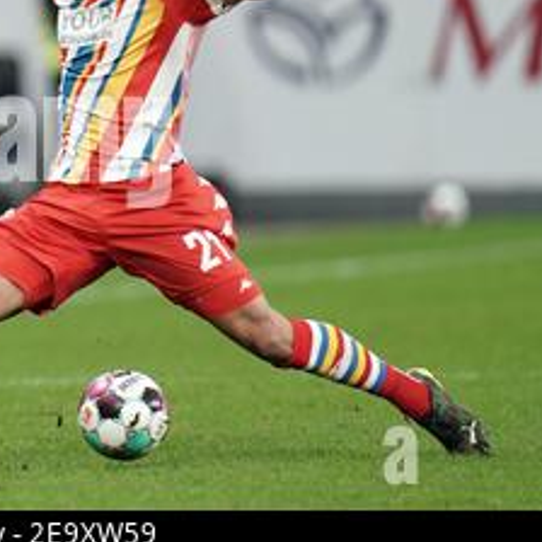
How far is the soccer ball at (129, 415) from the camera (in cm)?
879.7
